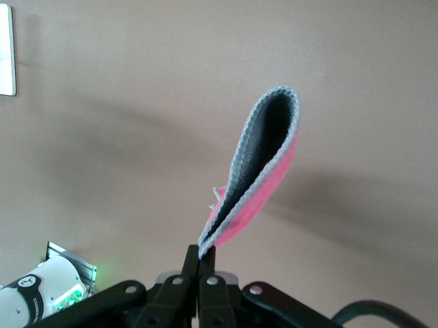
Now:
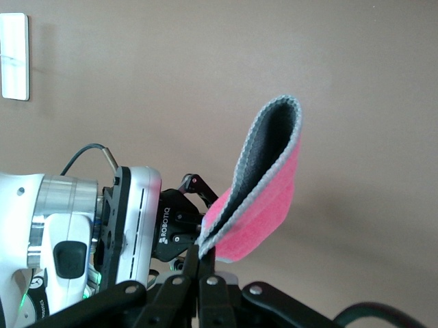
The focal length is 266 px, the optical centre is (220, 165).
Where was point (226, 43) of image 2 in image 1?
[216, 34]
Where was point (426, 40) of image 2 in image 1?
[420, 29]
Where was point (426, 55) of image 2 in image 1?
[420, 45]
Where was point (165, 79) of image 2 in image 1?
[155, 72]
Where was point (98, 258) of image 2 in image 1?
moved
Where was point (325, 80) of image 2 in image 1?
[318, 72]
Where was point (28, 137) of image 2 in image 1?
[17, 133]
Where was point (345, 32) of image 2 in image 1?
[338, 22]
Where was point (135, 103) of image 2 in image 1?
[125, 97]
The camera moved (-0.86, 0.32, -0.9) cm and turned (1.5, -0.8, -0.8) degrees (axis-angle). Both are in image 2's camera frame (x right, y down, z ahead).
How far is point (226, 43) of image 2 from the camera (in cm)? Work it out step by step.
Same point in image 1: (216, 34)
Lens distortion: small
Without the rotation = (216, 34) rotated by (-1.5, 0.8, 0.8) degrees = (221, 43)
Disparity in x = 221 - 226 = -5 px, too small to triangulate
Estimated depth ≈ 56.0 cm
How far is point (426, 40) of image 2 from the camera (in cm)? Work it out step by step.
Same point in image 1: (420, 29)
Lens distortion: small
Without the rotation = (420, 29) rotated by (-1.5, 0.8, 0.8) degrees = (425, 39)
Disparity in x = 425 - 426 = -1 px, too small to triangulate
Estimated depth ≈ 43.8 cm
